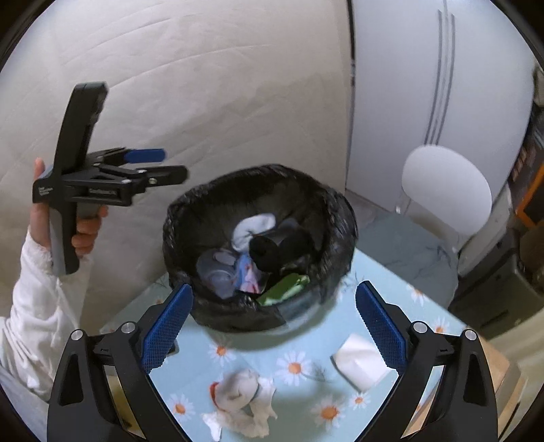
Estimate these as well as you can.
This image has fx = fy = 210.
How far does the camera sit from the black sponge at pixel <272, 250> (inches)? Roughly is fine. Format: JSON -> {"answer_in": 11}
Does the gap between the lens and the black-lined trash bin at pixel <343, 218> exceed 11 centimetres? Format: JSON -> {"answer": true}
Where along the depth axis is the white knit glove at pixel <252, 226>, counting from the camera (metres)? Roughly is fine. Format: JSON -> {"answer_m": 0.38}
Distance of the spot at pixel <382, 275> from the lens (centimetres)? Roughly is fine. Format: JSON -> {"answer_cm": 37}
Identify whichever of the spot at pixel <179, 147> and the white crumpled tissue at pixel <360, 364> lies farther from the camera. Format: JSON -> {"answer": "spot at pixel <179, 147>"}
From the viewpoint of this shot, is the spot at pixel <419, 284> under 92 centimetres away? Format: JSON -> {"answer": true}
